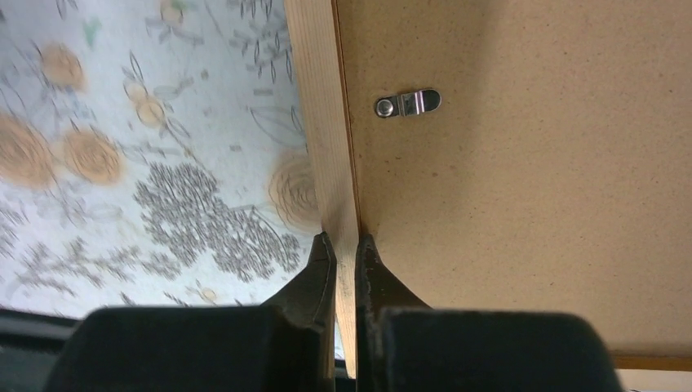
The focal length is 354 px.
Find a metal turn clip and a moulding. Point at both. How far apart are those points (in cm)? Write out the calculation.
Metal turn clip: pixel (407, 104), depth ≈ 13.0 cm
Moulding: pixel (323, 122), depth ≈ 12.4 cm
Difference across the image ≈ 3.2 cm
Depth difference = 13.0 - 12.4 = 0.6 cm
Straight-line distance = √(difference across the image² + depth difference²) = √(3.2² + 0.6²) = 3.3 cm
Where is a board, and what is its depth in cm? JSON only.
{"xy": [531, 204], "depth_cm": 14.3}
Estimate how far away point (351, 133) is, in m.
0.137
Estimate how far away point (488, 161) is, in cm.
13.7
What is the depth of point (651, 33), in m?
0.111
